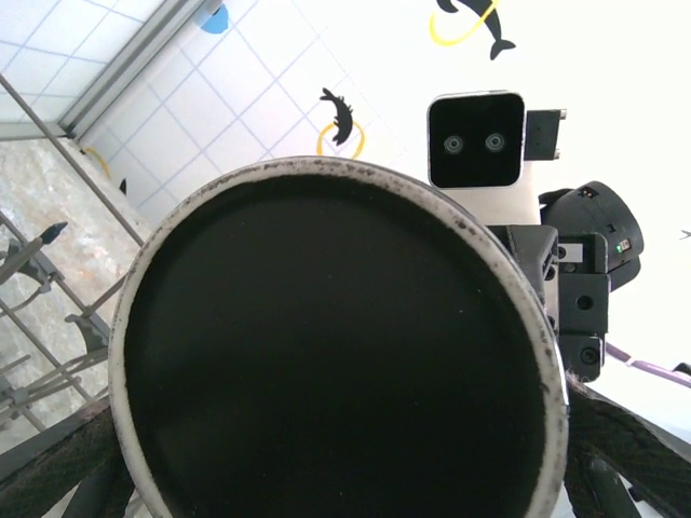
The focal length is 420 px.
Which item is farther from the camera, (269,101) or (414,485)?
(269,101)

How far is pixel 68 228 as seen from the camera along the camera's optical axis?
498 millimetres

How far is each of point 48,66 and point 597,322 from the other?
64.5 centimetres

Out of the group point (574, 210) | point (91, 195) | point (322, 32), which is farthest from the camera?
point (322, 32)

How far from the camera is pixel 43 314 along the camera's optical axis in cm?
40.3

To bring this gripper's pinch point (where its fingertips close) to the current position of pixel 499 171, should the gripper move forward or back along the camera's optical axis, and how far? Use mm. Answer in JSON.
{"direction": "forward", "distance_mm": 98}

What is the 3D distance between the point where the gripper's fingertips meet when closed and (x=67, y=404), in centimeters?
37.8

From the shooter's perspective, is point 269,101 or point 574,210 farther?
point 269,101

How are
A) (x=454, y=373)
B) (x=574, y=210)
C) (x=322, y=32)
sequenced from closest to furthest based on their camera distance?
(x=454, y=373), (x=574, y=210), (x=322, y=32)

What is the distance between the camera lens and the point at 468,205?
202 mm

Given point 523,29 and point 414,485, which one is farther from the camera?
point 523,29

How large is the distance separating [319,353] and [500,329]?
0.103 feet

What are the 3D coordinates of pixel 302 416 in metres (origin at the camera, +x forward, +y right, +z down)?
(0.077, -0.008, 0.028)

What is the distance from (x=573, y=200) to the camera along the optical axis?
10.42 inches

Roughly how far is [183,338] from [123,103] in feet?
2.330

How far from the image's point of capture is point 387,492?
74 millimetres

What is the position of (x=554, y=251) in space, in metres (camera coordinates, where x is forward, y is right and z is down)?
(0.170, 0.085, -0.004)

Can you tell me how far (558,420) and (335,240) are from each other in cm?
4.7

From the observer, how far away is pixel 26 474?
60mm

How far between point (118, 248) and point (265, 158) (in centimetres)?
25.7

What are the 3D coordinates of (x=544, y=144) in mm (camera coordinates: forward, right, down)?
(193, 92, -54)

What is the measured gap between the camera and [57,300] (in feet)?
1.394

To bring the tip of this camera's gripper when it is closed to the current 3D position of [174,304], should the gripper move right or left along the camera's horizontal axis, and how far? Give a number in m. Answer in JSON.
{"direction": "left", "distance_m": 0.033}

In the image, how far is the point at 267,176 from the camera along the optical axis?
0.233 ft

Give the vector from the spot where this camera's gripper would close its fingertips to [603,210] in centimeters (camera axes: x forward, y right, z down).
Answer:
(15.7, 15.4, -6.3)

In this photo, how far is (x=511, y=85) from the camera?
2.032 ft

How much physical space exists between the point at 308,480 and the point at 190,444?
23mm
